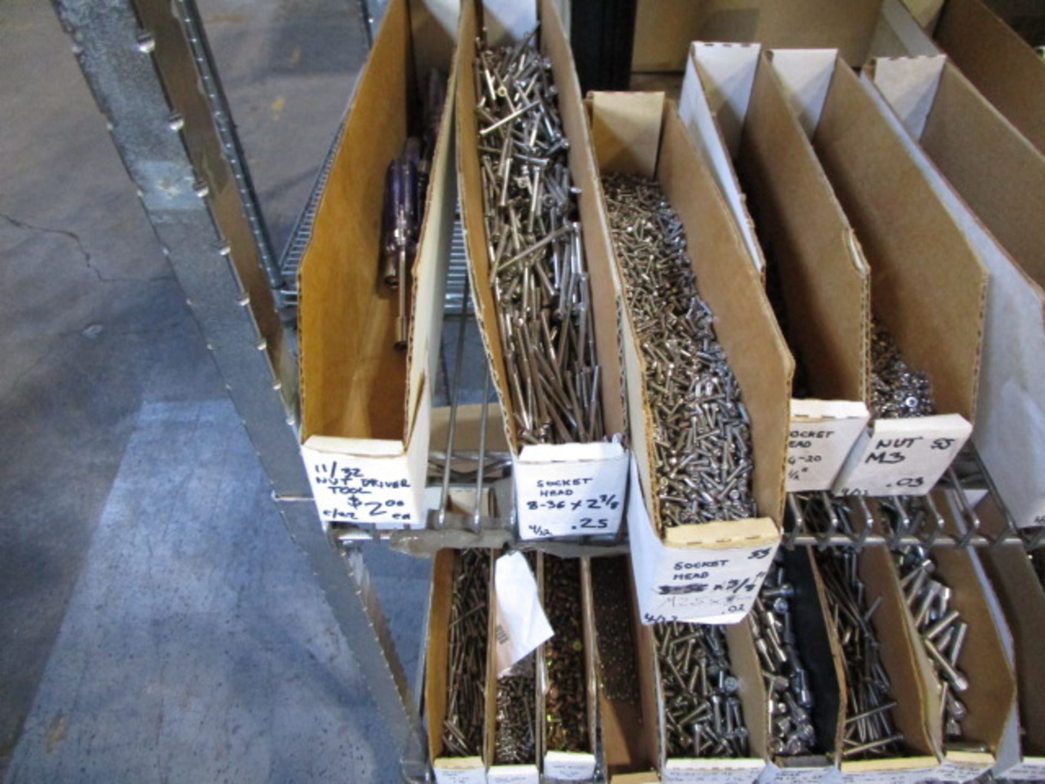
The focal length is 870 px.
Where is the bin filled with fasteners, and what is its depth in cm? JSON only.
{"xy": [691, 369], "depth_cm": 64.9}
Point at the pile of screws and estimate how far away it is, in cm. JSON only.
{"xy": [537, 248], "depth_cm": 77.1}
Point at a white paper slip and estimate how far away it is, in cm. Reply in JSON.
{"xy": [697, 567], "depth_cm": 49.1}
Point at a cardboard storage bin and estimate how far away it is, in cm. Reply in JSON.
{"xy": [750, 353], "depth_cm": 58.4}
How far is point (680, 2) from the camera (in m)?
1.040
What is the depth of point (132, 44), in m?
0.393
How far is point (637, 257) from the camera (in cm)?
78.5
